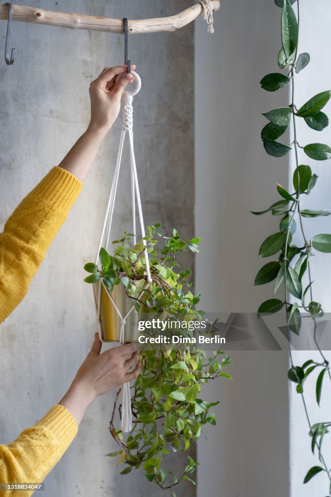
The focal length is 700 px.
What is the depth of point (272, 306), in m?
1.49
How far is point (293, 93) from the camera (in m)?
1.48
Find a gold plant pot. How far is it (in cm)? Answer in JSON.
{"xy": [113, 315], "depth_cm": 138.5}
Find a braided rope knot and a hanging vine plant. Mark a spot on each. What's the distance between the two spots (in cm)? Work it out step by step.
Braided rope knot: at (127, 112), depth ~ 147.0 cm
Hanging vine plant: at (160, 368), depth ~ 145.9 cm
Gap in the image plane ~ 53.7 cm
Depth gap = 147.0 - 145.9 = 1.1 cm
Distance = sqrt(gap in the image plane**2 + depth gap**2) = sqrt(53.7**2 + 1.1**2) = 53.7 cm
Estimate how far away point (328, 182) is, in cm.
154.2
